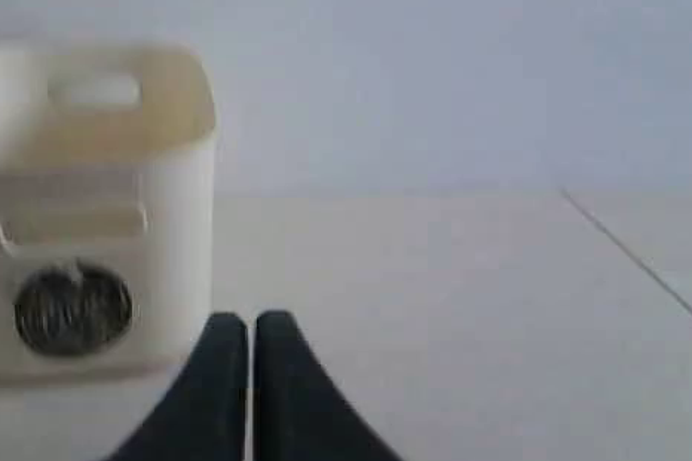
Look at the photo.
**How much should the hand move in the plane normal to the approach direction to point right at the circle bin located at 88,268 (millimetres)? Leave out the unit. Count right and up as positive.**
(-95, -132)

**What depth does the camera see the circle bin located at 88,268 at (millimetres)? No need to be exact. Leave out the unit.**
425

